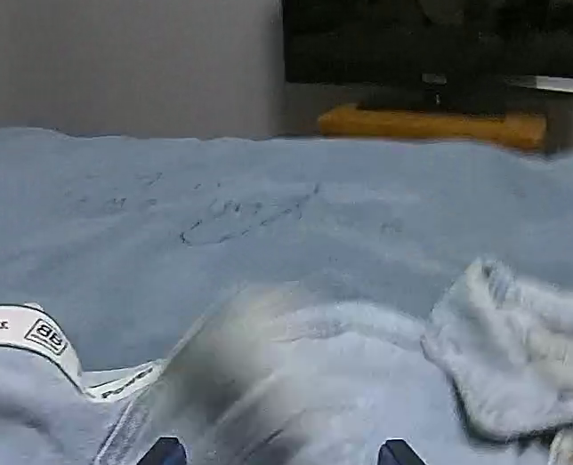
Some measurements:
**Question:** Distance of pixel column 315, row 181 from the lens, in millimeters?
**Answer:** 817 mm.

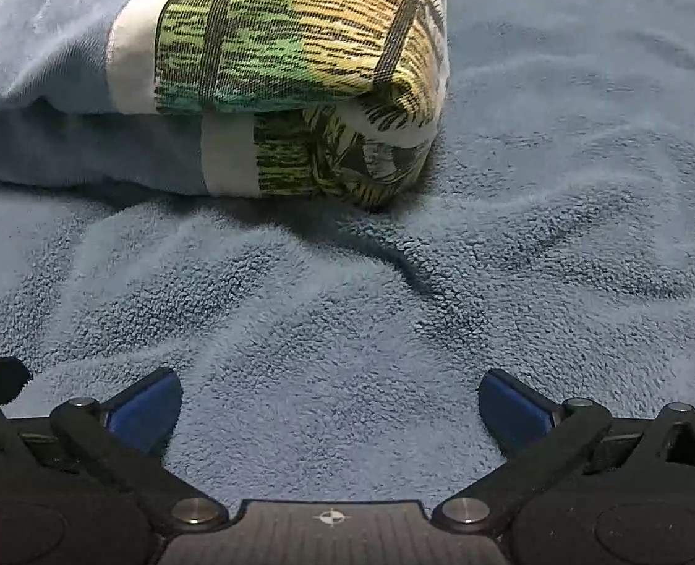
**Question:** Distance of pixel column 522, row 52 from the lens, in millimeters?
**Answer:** 230 mm.

